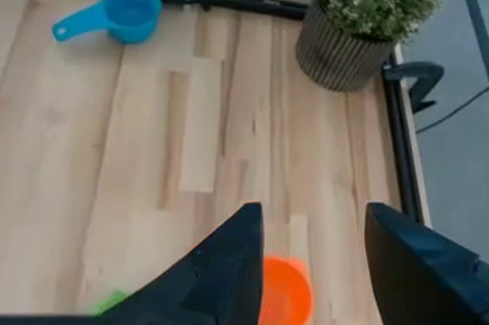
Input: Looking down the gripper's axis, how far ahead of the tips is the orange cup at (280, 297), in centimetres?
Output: About 30.4 cm.
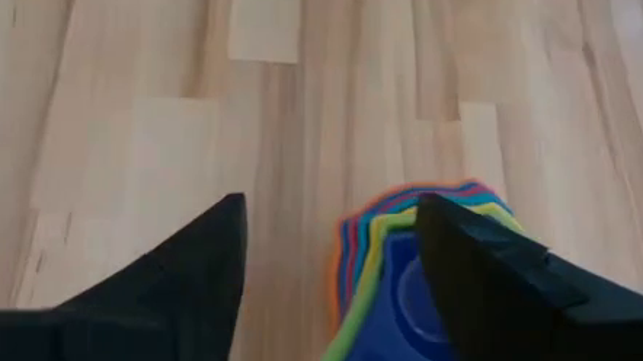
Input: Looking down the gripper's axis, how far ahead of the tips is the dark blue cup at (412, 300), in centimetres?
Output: About 4.6 cm.
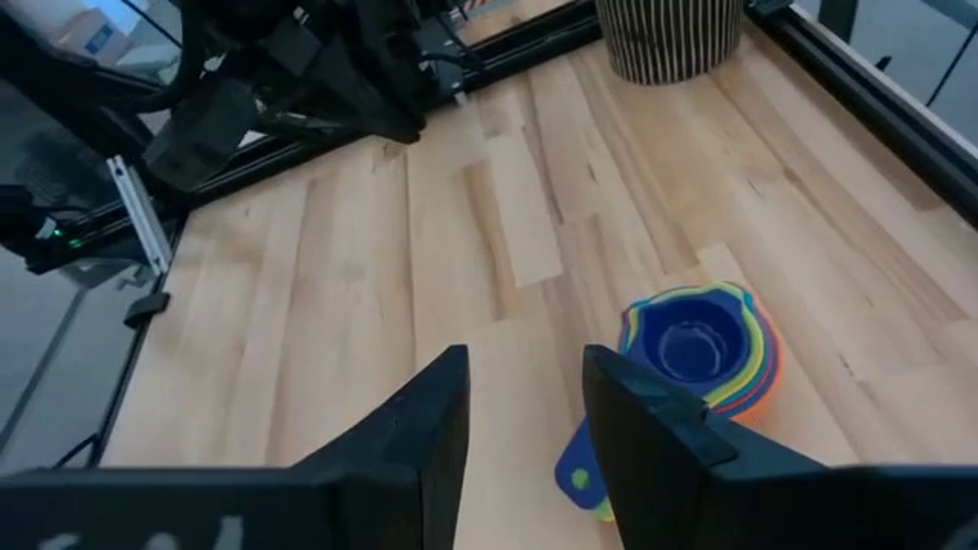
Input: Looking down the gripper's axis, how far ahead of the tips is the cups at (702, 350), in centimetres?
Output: About 14.0 cm.
